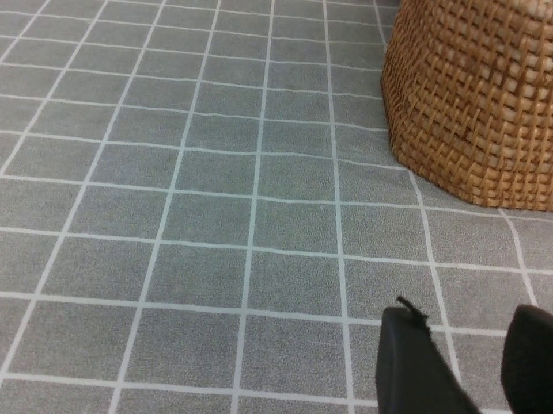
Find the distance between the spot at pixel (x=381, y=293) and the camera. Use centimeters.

It's 26.1cm away.

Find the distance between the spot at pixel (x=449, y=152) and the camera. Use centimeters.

It's 30.3cm away.

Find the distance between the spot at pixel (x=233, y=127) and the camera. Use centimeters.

It's 35.4cm away.

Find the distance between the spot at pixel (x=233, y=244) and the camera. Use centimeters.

It's 27.6cm away.

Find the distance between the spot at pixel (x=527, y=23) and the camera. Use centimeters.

It's 24.4cm away.

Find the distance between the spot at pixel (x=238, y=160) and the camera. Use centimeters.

It's 32.8cm away.

